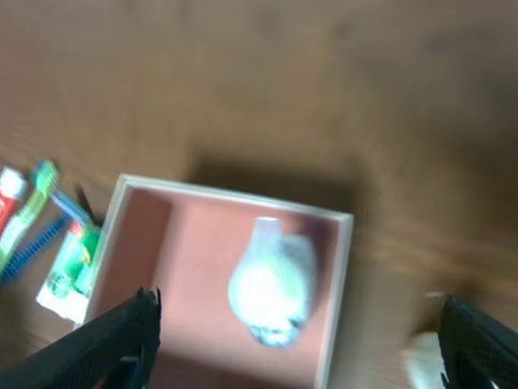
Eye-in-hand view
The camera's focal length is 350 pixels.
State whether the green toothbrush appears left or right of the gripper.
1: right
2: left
2
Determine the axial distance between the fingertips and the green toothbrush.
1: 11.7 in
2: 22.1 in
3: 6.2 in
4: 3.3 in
1
